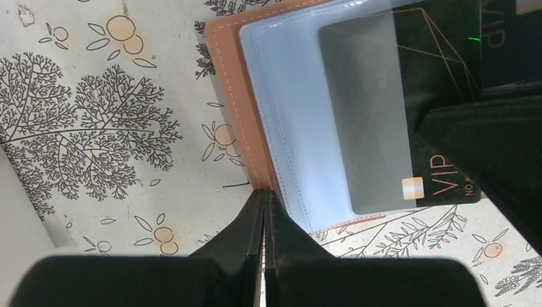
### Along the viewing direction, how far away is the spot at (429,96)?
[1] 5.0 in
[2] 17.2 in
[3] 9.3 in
[1]

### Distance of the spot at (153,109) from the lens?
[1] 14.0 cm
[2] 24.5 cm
[1]

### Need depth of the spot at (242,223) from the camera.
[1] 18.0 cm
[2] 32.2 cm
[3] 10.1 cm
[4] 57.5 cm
[3]

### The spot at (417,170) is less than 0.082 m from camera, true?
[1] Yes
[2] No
[2]

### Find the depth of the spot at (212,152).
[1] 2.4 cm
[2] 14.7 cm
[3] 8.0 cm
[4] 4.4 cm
[2]

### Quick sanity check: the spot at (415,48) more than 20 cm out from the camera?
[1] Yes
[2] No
[2]

